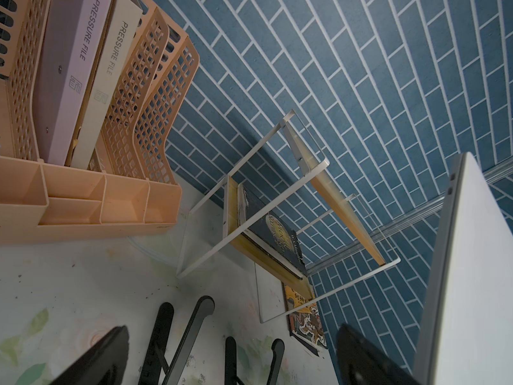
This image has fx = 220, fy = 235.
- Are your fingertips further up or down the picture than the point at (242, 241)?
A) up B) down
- B
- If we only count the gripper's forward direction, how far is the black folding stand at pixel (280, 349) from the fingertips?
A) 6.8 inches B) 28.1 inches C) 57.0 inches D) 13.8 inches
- A
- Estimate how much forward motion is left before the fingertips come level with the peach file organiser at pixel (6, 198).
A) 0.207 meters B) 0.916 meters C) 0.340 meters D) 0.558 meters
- A
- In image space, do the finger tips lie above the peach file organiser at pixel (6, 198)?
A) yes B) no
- B
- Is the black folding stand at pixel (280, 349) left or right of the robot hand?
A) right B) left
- A
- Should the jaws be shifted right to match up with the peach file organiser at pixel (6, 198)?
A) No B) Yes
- A
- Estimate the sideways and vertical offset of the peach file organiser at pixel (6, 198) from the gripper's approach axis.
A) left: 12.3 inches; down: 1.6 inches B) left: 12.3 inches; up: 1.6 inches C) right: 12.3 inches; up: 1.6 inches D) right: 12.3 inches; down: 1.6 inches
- A
